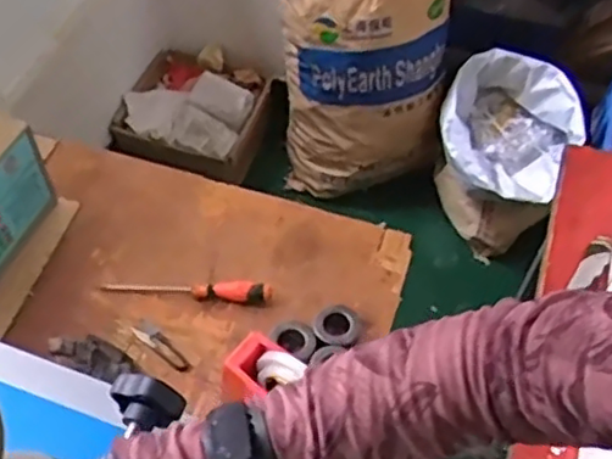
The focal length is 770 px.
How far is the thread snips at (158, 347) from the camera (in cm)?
99.1
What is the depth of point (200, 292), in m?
1.012
